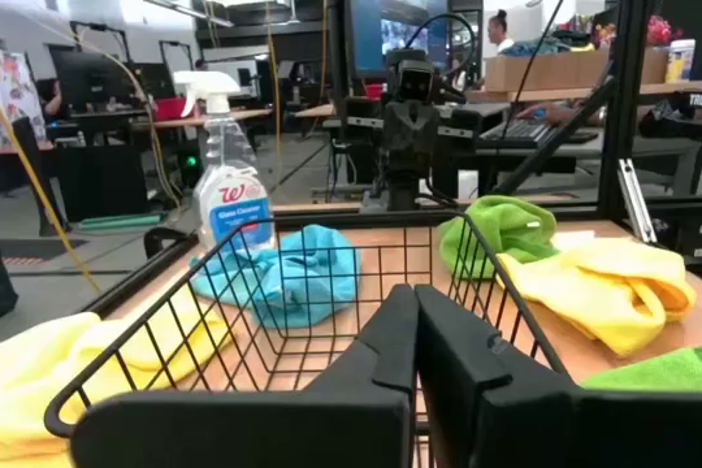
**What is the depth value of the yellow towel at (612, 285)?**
Roughly 16.8 inches.

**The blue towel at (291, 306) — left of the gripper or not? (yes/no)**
yes

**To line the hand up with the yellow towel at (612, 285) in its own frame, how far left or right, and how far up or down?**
The gripper should go 9.1 inches to the right and 5.4 inches down.

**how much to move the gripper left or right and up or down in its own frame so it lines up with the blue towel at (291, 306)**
To line the gripper up with the blue towel at (291, 306) in its own frame, it should move 4.0 inches to the left and 6.8 inches down.

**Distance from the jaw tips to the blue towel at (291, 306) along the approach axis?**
The blue towel at (291, 306): 12.3 inches.

